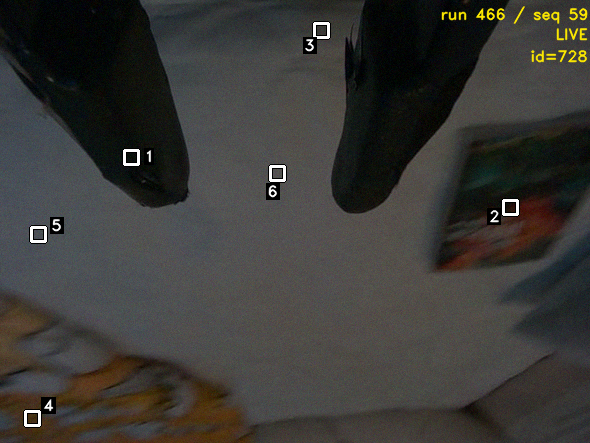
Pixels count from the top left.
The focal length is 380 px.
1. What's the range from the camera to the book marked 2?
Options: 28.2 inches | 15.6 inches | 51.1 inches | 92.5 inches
15.6 inches
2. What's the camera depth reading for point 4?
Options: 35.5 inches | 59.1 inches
35.5 inches
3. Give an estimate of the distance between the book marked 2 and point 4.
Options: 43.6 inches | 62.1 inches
43.6 inches
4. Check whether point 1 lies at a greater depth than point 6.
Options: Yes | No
No
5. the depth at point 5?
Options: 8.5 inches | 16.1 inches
16.1 inches
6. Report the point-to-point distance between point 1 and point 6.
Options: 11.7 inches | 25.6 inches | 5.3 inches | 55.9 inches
11.7 inches
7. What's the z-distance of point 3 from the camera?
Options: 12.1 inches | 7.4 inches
12.1 inches
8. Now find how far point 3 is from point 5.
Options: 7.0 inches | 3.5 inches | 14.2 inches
14.2 inches
